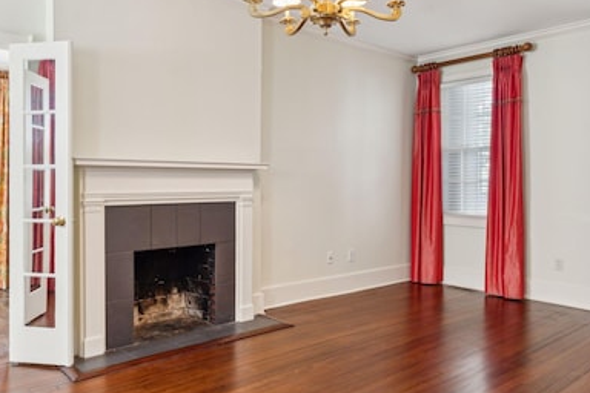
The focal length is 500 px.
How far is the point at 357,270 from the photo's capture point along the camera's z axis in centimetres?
561

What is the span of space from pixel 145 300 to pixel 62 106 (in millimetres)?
1700

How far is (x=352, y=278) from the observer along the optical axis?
218 inches

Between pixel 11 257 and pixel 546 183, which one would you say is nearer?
pixel 11 257

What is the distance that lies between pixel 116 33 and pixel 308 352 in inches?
105

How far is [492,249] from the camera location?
5.30 meters

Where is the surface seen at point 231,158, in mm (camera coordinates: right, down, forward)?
(-532, -321, 4290)

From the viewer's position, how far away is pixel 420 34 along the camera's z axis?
5.17 m

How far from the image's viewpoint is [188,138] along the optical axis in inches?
158

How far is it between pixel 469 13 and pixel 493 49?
1003mm

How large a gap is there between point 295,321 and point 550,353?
2026 millimetres

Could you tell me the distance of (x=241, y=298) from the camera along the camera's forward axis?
4.35 metres

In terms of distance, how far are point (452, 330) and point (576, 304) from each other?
5.24ft

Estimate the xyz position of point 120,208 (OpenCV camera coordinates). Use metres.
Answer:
(-1.24, 0.08, 3.69)

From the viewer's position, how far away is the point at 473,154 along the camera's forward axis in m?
5.63

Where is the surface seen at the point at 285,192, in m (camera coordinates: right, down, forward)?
(-0.09, -0.04, 4.94)

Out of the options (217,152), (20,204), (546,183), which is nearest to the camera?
(20,204)

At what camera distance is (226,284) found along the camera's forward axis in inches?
169

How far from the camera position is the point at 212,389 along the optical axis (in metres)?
3.00

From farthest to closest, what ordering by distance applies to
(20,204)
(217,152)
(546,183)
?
(546,183) > (217,152) > (20,204)

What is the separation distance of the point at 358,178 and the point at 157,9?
2.77 metres

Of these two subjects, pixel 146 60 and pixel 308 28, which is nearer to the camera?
pixel 146 60

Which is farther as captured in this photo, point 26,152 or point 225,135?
point 225,135
